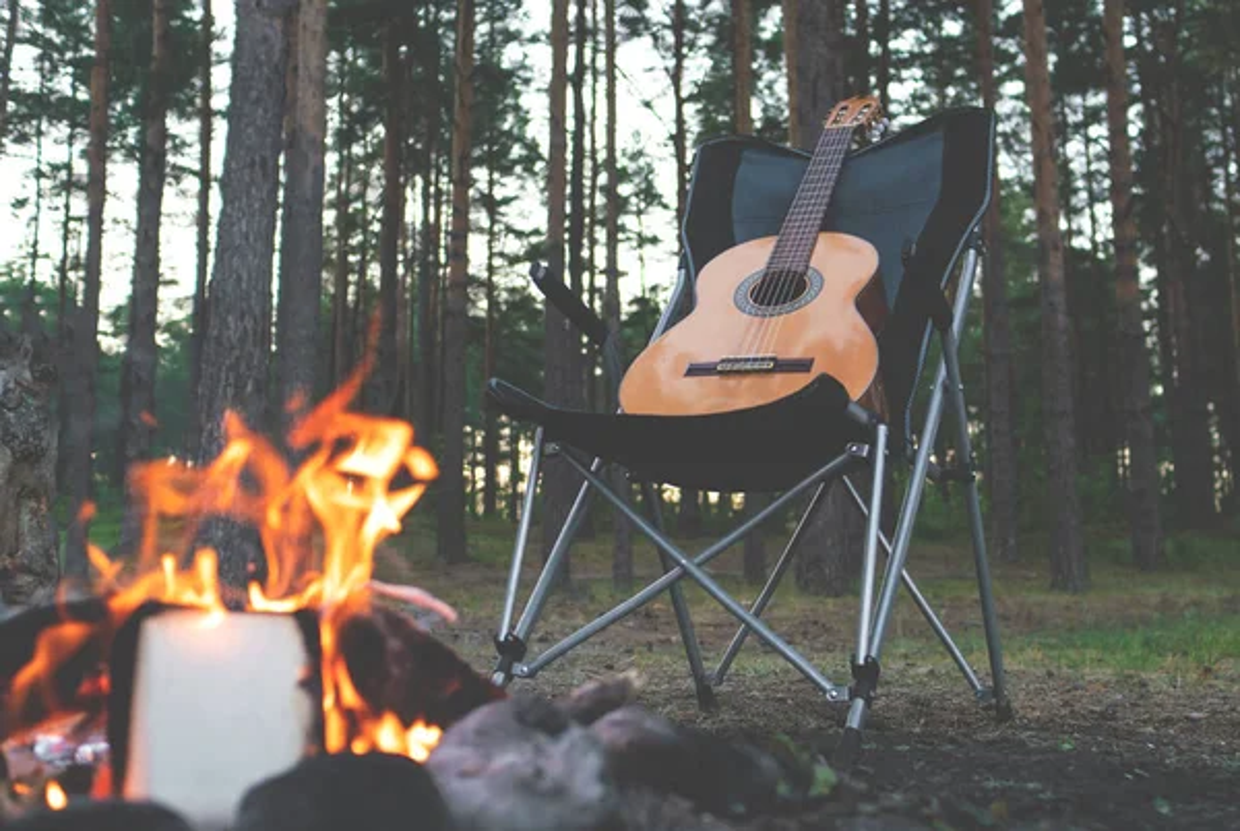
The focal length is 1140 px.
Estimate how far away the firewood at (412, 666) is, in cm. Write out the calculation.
Opposite edges: (346, 621), (464, 716)
Actual size ≈ 24.5 cm
Apparent size = √((464 − 346)² + (716 − 621)²) = 151 px
Depth = focal length × actual size / apparent size = 1140 × 24.5 / 151 = 185.0 cm
